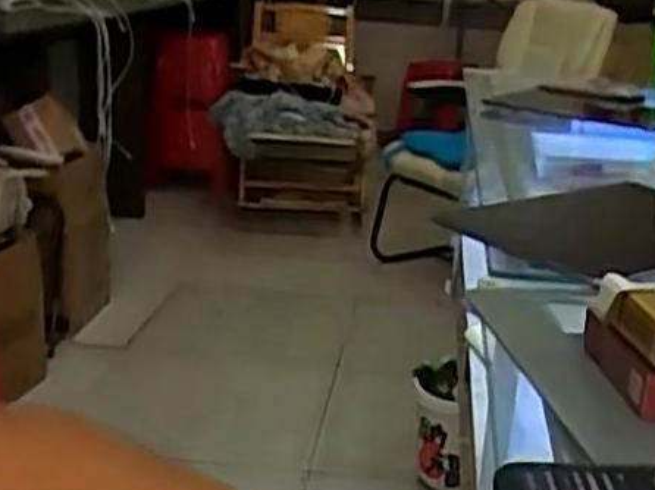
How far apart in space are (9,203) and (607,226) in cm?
163.2

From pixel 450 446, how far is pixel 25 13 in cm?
166.0

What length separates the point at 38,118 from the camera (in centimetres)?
254.1

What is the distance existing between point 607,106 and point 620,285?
97.8cm

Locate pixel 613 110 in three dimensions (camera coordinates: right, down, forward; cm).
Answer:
(41.2, -19.4, 142.5)

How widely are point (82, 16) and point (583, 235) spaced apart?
6.762 feet

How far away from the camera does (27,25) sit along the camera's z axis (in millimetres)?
2789

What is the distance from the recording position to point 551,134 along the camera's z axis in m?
1.513

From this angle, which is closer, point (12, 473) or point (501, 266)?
point (12, 473)

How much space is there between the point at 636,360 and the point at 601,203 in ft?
1.413

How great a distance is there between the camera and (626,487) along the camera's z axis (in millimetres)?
374

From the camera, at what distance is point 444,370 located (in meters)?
2.050

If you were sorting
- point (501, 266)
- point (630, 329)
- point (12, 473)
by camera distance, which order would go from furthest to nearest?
point (501, 266) → point (630, 329) → point (12, 473)

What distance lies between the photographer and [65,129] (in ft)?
8.116

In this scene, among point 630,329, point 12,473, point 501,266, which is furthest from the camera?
point 501,266

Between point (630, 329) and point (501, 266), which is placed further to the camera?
point (501, 266)

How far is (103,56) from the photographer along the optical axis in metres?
2.613

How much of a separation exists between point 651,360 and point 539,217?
1.387 ft

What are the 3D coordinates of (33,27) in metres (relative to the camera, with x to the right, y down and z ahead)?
(-0.772, -0.574, 2.769)

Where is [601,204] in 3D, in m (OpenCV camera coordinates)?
(0.241, -0.036, 0.866)

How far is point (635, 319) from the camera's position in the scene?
47.6 cm

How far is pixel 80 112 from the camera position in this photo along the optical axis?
2.825 meters
